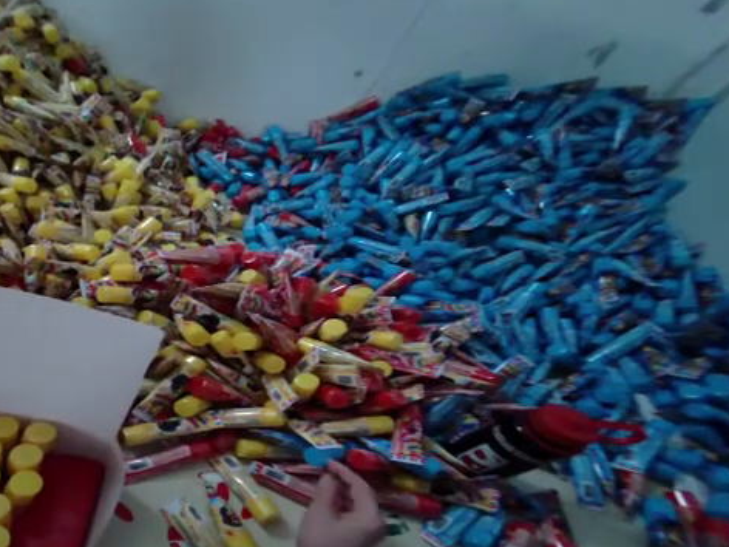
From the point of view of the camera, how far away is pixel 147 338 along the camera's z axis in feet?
0.879

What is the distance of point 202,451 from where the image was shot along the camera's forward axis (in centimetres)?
47.1

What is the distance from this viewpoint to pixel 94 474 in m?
0.389

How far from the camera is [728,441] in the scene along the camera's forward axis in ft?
2.943

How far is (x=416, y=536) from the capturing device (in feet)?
1.770

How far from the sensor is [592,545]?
69.4cm

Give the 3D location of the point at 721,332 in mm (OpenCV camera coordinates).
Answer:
(513, 143, 1060)

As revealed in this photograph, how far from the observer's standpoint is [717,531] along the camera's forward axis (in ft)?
2.424

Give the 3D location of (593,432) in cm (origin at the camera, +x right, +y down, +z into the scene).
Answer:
(20.6, 20.8, 57.3)

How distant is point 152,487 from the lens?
41.9 centimetres

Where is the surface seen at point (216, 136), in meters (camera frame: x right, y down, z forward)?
(-0.327, -0.411, 1.148)

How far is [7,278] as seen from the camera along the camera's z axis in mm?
512
